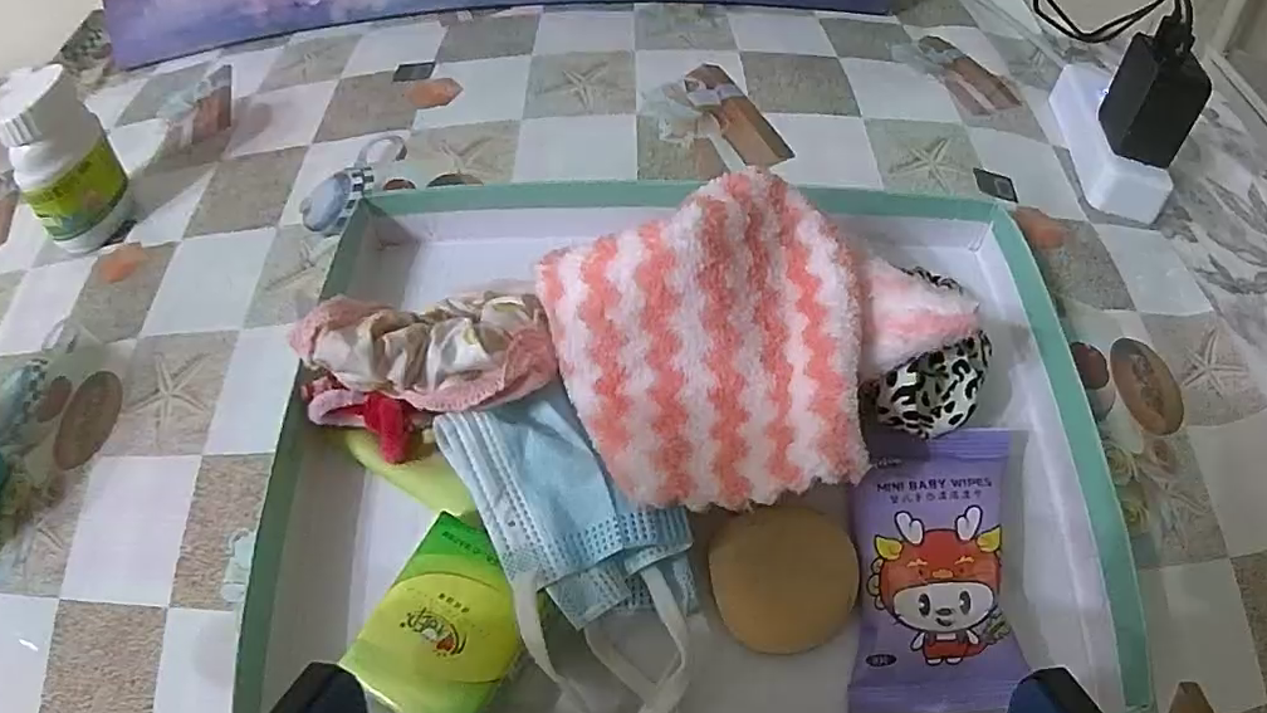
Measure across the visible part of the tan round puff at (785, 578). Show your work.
Actual span: about 4.9 cm
Opposite edges: (713, 597), (857, 560)
Span in the image = sqrt((857 - 713)^2 + (597 - 560)^2) = 149 px
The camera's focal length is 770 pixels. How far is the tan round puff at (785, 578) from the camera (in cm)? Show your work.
Distance from the camera = focal length * actual span / span in the image = 770 * 4.9 / 149 = 25.3 cm
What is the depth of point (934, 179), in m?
0.378
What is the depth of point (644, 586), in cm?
25.2
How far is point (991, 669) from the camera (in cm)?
23.3
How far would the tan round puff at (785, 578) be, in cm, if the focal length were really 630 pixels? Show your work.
Distance from the camera = focal length * actual span / span in the image = 630 * 4.9 / 149 = 20.7 cm
